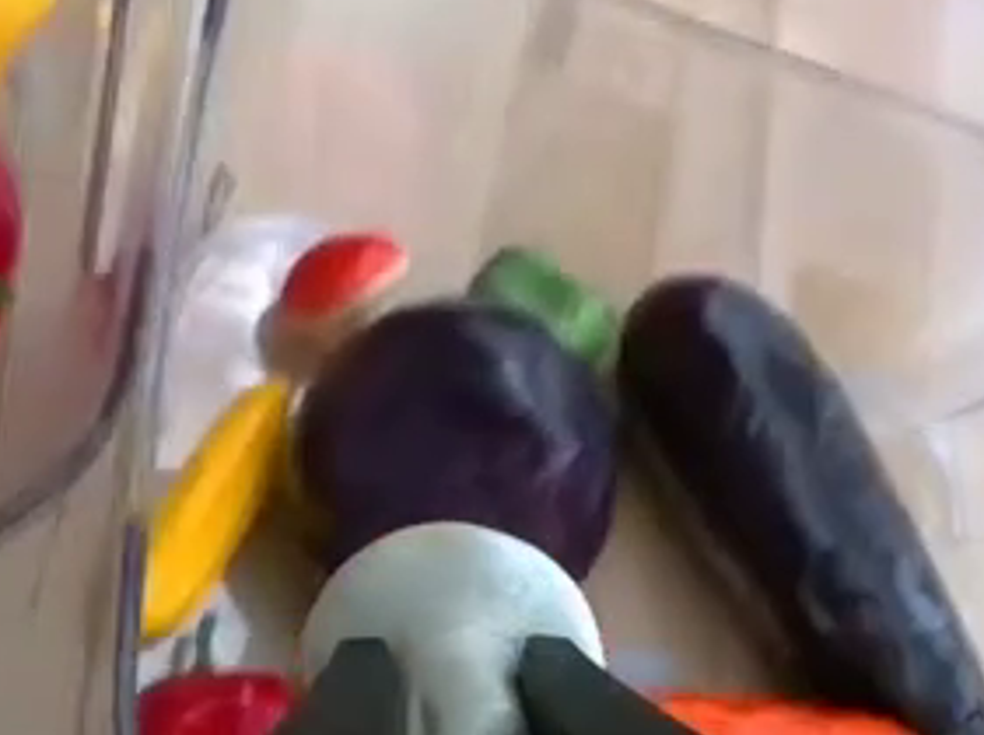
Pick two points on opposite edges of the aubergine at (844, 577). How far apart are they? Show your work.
Physical size ≈ 3.9 cm
Edge pixels: (776, 622), (917, 531)
Size in pixels = √((917 − 776)² + (622 − 531)²) = 168 px
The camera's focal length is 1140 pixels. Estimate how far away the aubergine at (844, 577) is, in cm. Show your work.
Depth = focal length × physical size / size in pixels = 1140 × 3.9 / 168 = 26.5 cm
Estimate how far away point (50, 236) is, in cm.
25.1
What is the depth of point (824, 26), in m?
0.36
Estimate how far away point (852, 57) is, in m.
0.36
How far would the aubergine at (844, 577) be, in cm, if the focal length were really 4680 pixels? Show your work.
Depth = focal length × physical size / size in pixels = 4680 × 3.9 / 168 = 108.6 cm
